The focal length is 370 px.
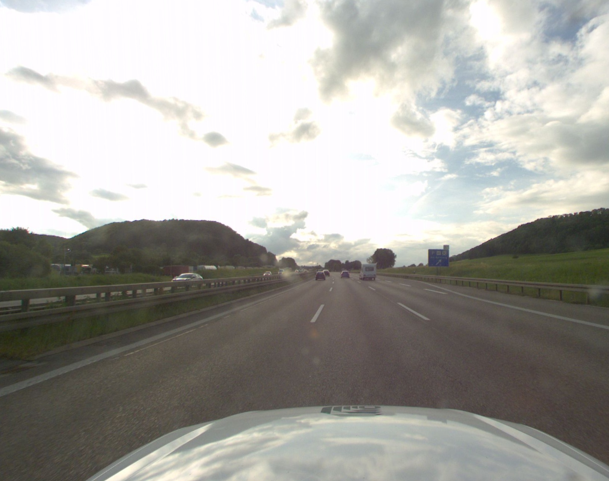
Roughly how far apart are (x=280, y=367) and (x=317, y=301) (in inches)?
514

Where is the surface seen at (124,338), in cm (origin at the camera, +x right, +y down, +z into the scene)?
(-431, 237, 930)

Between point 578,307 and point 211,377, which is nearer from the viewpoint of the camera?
point 211,377

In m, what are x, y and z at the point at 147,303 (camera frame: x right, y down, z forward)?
(-4.88, 2.00, 12.11)

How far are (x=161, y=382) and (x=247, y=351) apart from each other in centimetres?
204

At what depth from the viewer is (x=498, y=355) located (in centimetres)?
583

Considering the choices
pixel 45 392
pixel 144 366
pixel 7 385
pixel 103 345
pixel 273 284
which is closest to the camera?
pixel 45 392

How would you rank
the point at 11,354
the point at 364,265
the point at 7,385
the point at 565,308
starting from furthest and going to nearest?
the point at 364,265, the point at 565,308, the point at 11,354, the point at 7,385

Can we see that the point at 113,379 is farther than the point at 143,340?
No

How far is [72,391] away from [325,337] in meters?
4.80

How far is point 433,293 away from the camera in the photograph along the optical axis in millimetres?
21587

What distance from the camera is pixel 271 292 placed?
1105 inches

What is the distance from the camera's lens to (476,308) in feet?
42.3

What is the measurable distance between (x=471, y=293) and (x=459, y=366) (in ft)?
56.2

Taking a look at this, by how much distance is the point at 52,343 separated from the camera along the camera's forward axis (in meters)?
7.97

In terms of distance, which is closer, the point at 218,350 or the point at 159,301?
the point at 218,350

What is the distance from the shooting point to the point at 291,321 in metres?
11.3

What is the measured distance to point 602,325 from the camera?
324 inches

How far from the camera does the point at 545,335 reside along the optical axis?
744cm

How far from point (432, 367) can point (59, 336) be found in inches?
301

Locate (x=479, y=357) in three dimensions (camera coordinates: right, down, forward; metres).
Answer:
(2.96, 1.93, 5.72)

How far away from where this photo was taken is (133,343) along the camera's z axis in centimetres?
859

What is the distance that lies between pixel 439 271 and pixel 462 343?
188ft
